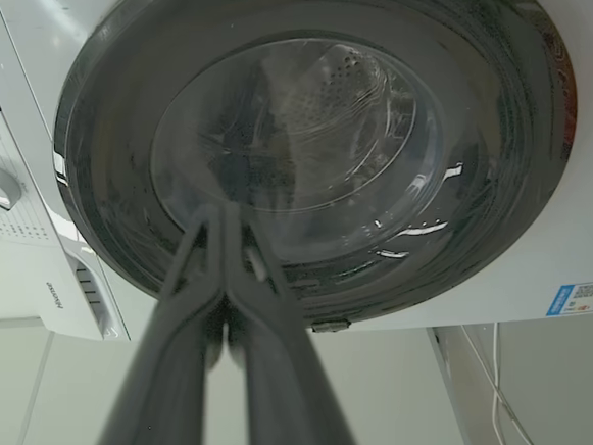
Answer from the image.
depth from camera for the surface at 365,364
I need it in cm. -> About 149.3 cm
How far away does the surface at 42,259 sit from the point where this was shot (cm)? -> About 59.7 cm
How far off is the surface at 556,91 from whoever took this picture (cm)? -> About 44.4 cm
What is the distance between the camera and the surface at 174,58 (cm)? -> About 39.7 cm
